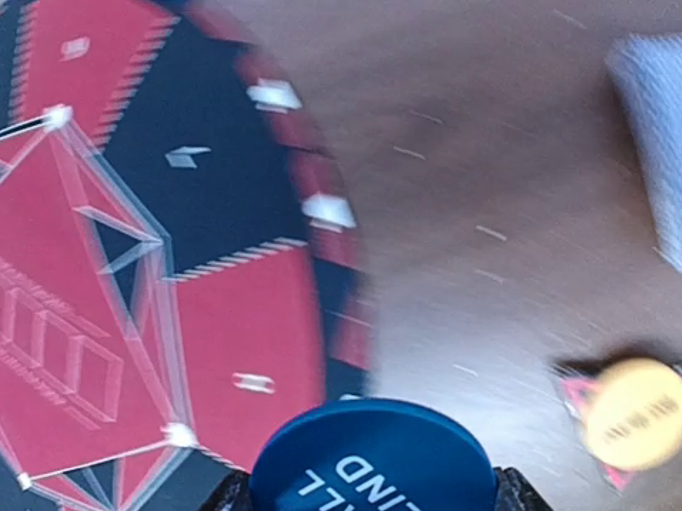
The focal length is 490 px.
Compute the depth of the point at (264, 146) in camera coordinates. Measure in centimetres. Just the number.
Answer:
21.6
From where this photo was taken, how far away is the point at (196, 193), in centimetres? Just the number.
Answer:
22.9
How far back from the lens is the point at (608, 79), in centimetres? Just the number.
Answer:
16.9
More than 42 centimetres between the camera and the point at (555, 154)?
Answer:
No
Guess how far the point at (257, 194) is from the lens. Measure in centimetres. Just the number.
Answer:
21.9
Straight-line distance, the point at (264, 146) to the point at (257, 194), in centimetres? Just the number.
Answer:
2.2
